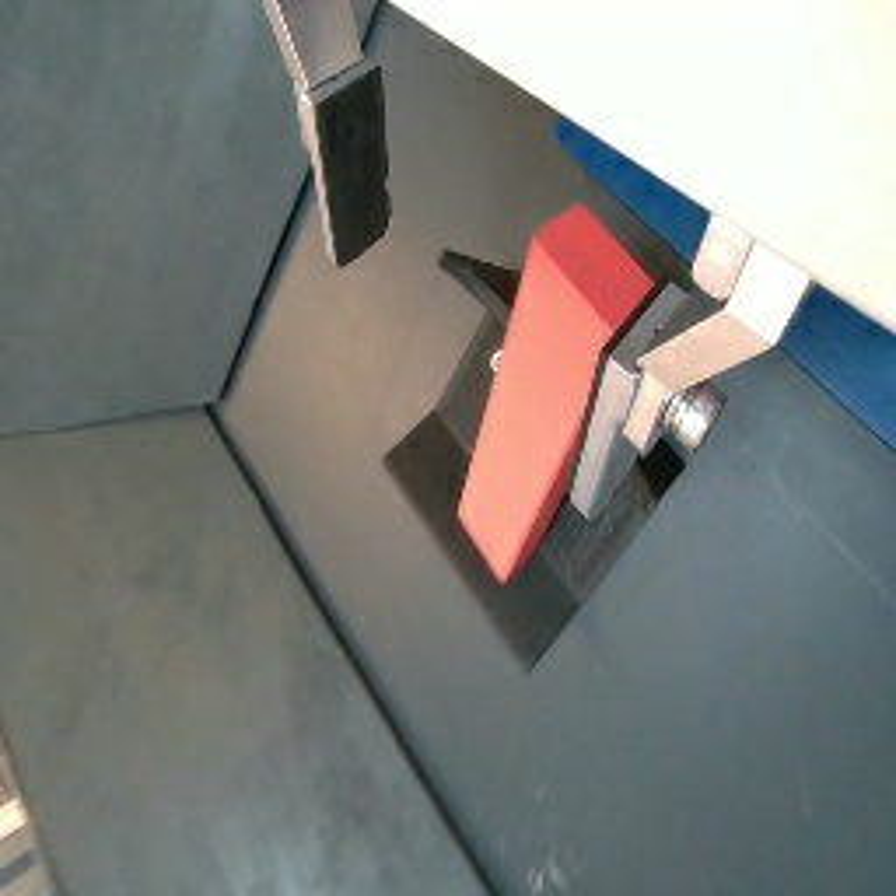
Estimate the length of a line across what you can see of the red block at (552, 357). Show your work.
True span ≈ 15.0 cm
Edges: (474, 542), (605, 232)
Span in pixels = sqrt((605 - 474)^2 + (542 - 232)^2) = 337 px
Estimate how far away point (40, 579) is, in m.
0.40
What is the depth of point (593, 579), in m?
0.29
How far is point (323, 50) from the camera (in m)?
0.13
